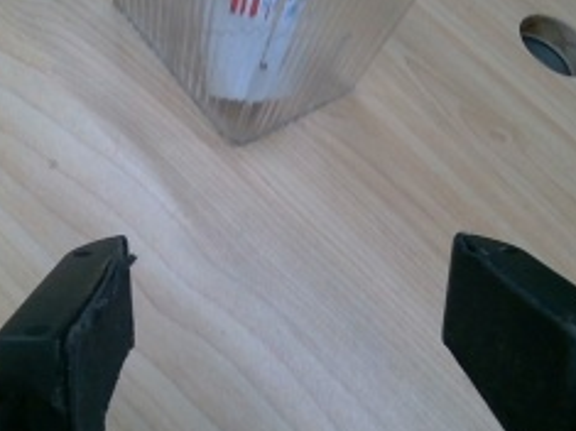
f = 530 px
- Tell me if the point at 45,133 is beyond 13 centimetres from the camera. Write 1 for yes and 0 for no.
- 1
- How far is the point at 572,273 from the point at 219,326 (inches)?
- About 6.8 inches, straight-line.
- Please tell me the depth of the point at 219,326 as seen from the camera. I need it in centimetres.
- I'd say 19.1 centimetres.
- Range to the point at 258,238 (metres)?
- About 0.213 metres from the camera.
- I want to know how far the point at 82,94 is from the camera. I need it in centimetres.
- 21.9 centimetres or so.
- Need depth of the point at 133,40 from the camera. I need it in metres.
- Its depth is about 0.241 metres.
